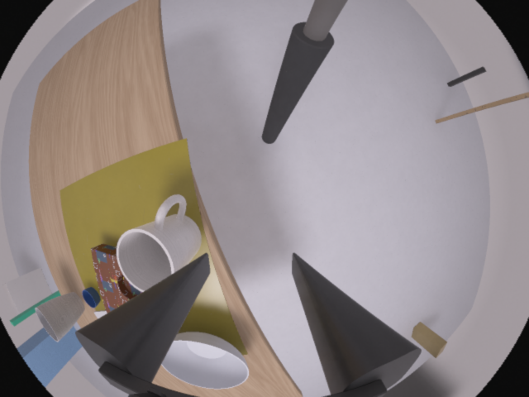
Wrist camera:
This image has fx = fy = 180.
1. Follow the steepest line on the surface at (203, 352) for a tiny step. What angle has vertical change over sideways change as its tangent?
1°
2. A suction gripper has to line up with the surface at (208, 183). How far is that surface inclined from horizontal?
0°
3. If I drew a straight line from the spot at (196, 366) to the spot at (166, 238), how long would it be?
34.0 cm
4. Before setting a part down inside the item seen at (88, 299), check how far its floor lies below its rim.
2.2 cm
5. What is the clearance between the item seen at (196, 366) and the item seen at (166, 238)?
12.1 cm
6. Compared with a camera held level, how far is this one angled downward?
84°
